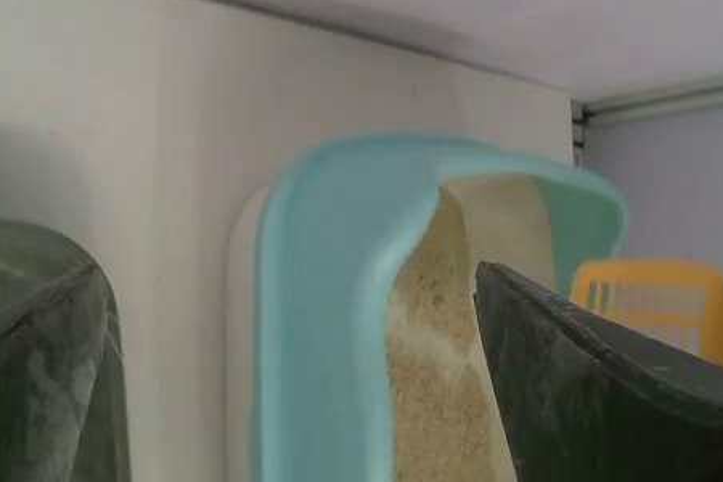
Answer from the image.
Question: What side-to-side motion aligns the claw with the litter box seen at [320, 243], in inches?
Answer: 0.6 right

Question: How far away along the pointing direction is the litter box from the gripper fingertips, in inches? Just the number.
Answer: 5.4

